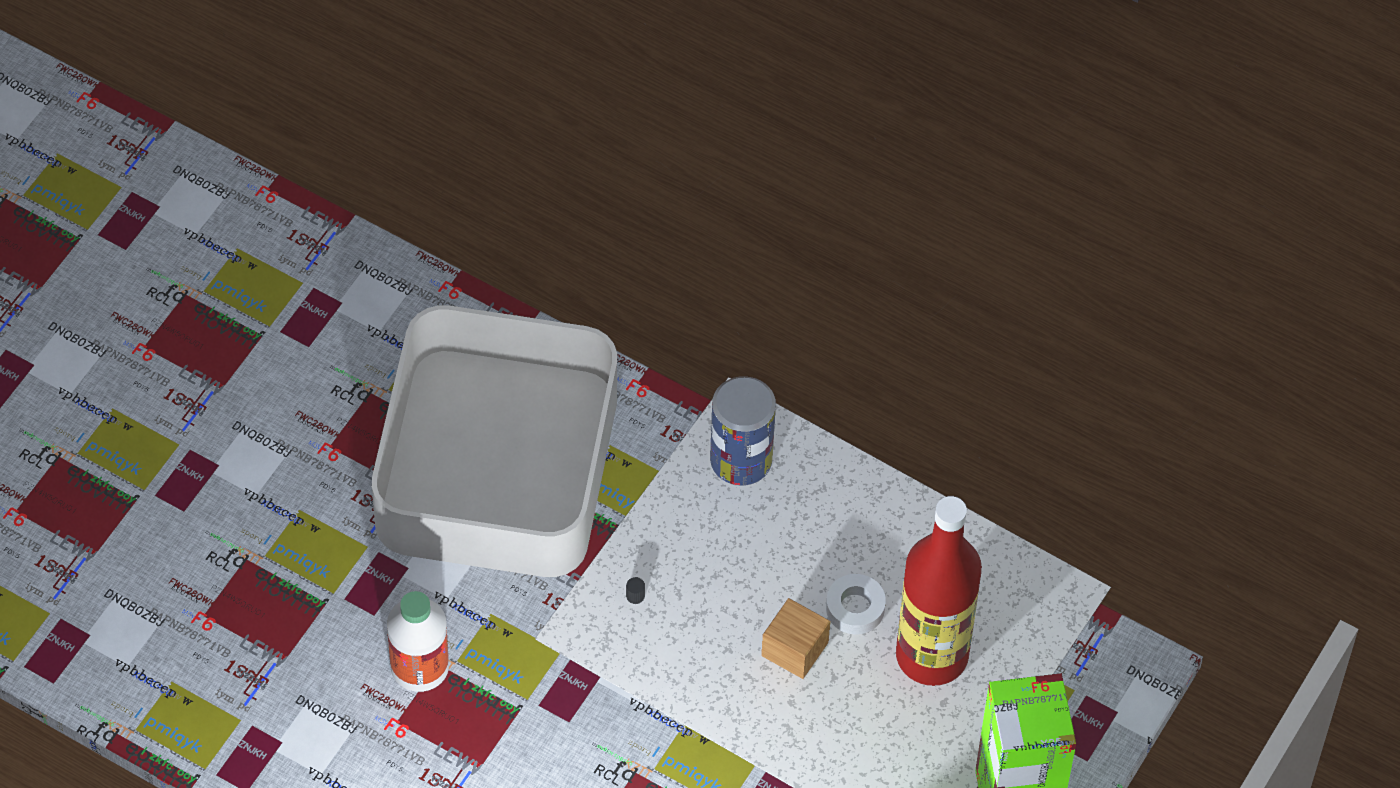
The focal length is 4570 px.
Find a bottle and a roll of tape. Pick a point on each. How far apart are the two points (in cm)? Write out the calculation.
Bottle: pixel (939, 600), depth ≈ 454.9 cm
Roll of tape: pixel (850, 618), depth ≈ 472.3 cm
Gap across the image ≈ 8.7 cm
Depth gap = 472.3 - 454.9 = 17.4 cm
Distance = √(gap across the image² + depth gap²) = √(8.7² + 17.4²) = 19.5 cm
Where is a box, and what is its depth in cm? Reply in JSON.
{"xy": [1026, 734], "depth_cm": 445.7}
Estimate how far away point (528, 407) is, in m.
4.867
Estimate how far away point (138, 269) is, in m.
4.951
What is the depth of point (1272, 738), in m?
4.476
